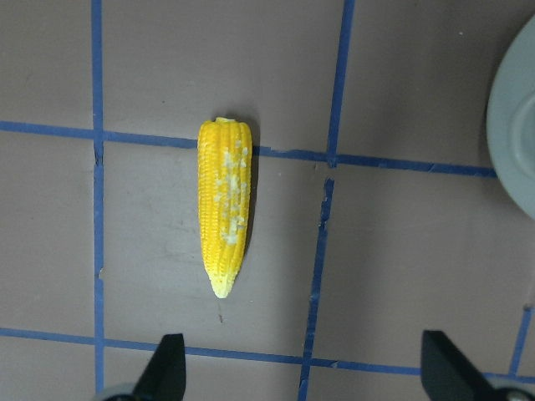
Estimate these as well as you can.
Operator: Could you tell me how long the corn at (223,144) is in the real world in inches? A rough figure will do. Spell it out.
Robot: seven inches
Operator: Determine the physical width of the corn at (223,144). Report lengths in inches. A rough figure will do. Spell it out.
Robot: two inches
